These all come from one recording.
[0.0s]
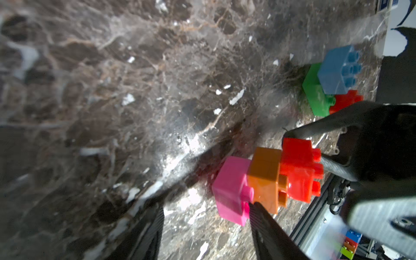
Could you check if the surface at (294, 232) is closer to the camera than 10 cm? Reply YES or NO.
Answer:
NO
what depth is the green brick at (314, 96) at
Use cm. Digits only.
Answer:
18.0
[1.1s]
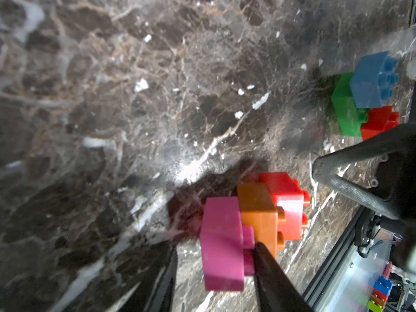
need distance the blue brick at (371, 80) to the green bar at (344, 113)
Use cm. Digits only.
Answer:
4.7
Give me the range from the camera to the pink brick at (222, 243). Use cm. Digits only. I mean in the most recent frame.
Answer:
8.0
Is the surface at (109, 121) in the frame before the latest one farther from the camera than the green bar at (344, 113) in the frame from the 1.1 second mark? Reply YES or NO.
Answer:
NO
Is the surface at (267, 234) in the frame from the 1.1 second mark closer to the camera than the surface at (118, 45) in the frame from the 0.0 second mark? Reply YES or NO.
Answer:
NO
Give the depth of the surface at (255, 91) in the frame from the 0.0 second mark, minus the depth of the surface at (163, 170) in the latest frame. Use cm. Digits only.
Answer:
4.1
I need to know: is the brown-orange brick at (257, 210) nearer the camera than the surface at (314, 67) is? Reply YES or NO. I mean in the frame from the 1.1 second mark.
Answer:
YES
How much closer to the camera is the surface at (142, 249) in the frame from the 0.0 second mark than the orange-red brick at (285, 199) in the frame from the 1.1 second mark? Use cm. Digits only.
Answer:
4.0
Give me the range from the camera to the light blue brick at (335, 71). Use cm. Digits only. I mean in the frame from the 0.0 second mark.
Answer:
14.0
